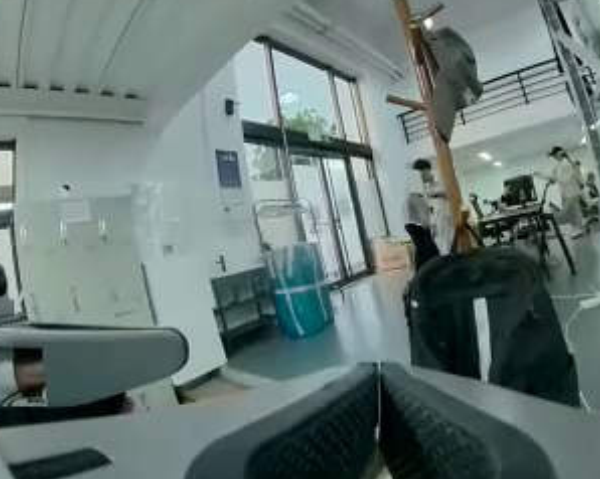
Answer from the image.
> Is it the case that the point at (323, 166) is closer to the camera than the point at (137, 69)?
no
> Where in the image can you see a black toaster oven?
not found
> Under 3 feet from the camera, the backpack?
yes
